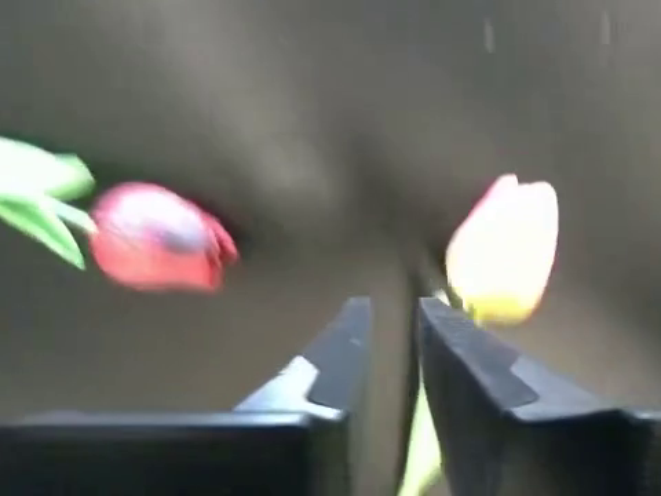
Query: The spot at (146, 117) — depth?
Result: The estimated depth of the spot at (146, 117) from the camera is 17.7 centimetres.
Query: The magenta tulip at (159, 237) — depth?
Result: The estimated depth of the magenta tulip at (159, 237) from the camera is 14.8 centimetres.
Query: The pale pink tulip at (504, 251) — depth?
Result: The estimated depth of the pale pink tulip at (504, 251) from the camera is 14.6 centimetres.
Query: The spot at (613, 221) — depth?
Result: The estimated depth of the spot at (613, 221) from the camera is 17.0 centimetres.
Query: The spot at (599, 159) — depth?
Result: The estimated depth of the spot at (599, 159) from the camera is 16.6 centimetres.
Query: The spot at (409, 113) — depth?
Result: The estimated depth of the spot at (409, 113) from the camera is 16.9 centimetres.
